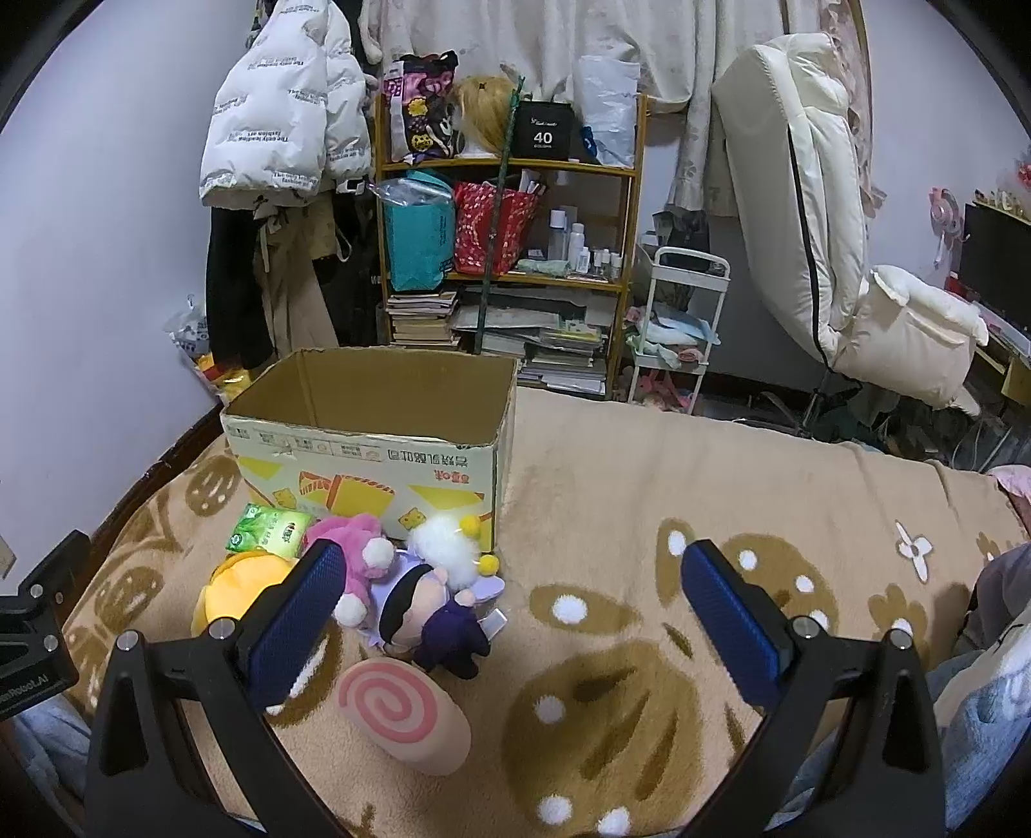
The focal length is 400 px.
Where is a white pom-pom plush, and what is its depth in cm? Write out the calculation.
Position in the image: (447, 548)
Endpoints: (421, 524), (478, 576)
Apparent size = √((478 - 421)² + (576 - 524)²) = 77 px
Physical size ≈ 5.6 cm
Depth = focal length × physical size / apparent size = 400 × 5.6 / 77 = 29.1 cm
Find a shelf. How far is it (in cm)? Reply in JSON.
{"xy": [558, 282], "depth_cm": 101.2}
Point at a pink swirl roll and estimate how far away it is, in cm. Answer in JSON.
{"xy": [403, 713], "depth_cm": 16.8}
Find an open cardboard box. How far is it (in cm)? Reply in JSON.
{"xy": [381, 444], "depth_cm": 26.6}
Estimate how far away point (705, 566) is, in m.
0.089
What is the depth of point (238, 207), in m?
0.622
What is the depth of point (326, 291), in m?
1.048
